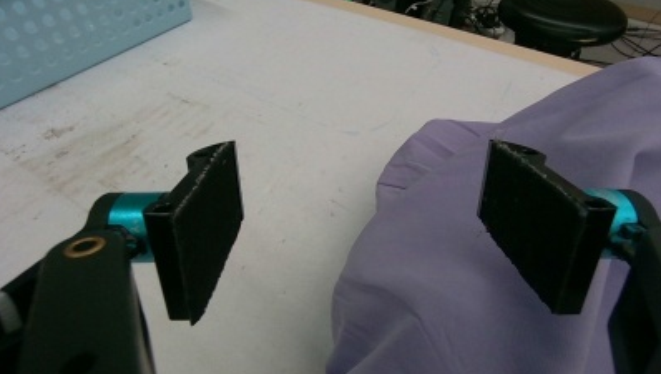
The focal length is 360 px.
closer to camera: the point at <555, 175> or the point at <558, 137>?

point at <555, 175>

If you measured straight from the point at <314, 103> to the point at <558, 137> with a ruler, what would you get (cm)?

20.8

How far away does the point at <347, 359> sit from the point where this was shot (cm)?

13.0

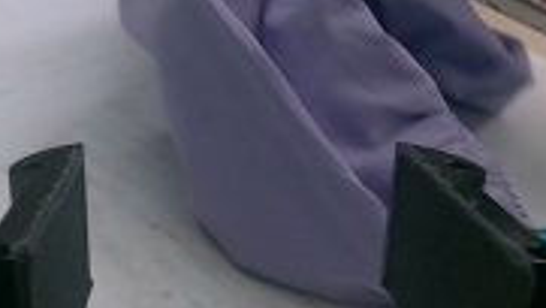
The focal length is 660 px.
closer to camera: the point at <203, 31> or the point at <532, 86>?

point at <203, 31>

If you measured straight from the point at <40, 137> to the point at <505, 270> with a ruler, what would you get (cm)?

20.7

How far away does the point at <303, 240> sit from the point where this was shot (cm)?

21.8

